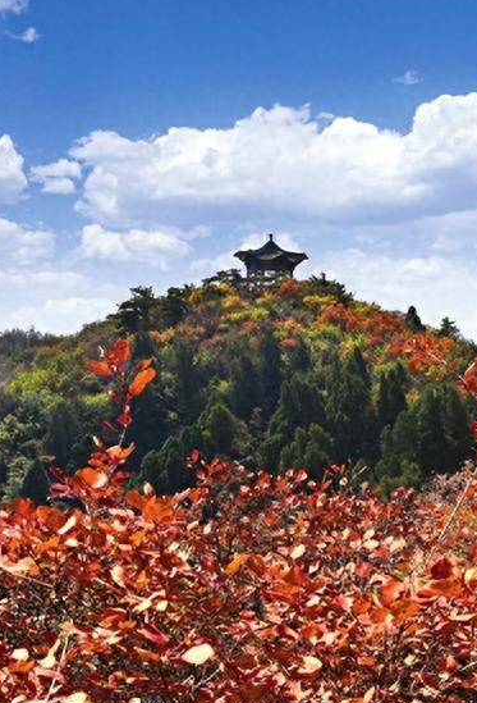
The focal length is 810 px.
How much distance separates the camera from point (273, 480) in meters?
8.45

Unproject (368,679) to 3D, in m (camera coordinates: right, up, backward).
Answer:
(0.44, -1.10, -2.72)

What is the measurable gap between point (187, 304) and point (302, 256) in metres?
12.5

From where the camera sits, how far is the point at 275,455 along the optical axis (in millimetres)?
34885

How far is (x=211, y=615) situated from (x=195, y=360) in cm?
4937

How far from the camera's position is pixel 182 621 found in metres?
3.06

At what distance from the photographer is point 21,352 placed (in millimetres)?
78923

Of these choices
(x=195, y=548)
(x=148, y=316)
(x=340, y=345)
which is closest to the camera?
(x=195, y=548)

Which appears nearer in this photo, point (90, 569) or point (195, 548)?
point (90, 569)

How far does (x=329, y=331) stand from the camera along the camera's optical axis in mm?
50204

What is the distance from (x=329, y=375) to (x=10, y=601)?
39291 mm

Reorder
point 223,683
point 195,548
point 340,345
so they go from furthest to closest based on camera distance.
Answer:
point 340,345
point 195,548
point 223,683

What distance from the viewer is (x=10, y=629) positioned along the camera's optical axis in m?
3.17

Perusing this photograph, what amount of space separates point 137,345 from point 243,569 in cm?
4829

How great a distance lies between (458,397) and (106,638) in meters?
28.6

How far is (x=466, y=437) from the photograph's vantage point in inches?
1150

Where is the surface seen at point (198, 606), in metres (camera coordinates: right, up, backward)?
(-0.15, -0.94, -3.02)

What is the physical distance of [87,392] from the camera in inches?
2304

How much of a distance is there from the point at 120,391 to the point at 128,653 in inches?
35.1

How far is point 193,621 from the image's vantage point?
3.11 m

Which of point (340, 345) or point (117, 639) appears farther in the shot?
point (340, 345)

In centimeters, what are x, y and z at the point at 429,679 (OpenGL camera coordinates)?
(63, -109, -269)

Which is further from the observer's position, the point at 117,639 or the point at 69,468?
the point at 69,468
